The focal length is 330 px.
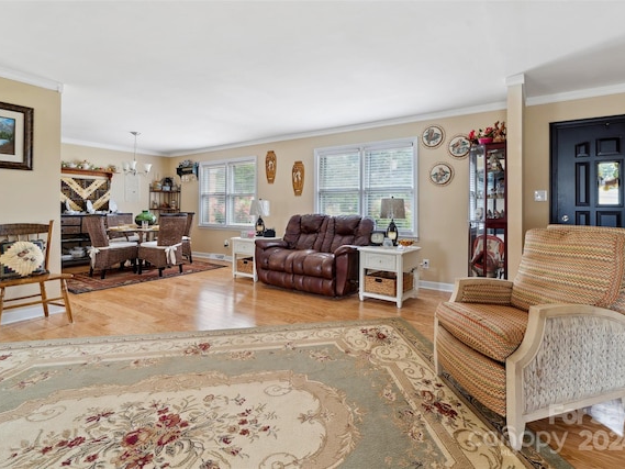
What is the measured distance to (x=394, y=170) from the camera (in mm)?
4853

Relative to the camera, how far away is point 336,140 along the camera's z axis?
5326 millimetres

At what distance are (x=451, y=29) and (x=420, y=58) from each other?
1.53 feet

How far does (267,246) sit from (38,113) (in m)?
2.84

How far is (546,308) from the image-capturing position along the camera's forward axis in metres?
1.51

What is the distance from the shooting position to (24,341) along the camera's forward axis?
8.86 feet

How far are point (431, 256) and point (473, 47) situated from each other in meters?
2.61

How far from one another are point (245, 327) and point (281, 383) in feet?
3.55

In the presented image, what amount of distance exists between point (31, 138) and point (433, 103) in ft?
14.2

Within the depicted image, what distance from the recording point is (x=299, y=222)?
500 cm

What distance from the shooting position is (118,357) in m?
2.40

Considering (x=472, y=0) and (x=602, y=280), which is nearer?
(x=602, y=280)

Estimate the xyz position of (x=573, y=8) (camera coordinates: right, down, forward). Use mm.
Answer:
(1688, -1461, 2166)

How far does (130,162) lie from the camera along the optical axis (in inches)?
261

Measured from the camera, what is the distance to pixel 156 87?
361cm

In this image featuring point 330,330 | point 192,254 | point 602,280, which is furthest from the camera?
point 192,254

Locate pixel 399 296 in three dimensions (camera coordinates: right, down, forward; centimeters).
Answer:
(96, 68, 370)

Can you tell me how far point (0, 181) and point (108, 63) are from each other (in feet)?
4.86

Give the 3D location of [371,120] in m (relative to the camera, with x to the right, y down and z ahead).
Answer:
(0.85, -1.65, 4.82)

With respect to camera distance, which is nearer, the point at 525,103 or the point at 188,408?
the point at 188,408

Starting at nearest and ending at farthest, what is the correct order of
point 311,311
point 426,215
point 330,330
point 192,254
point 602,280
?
point 602,280
point 330,330
point 311,311
point 426,215
point 192,254

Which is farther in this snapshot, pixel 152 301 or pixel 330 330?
pixel 152 301

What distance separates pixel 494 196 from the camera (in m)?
3.69
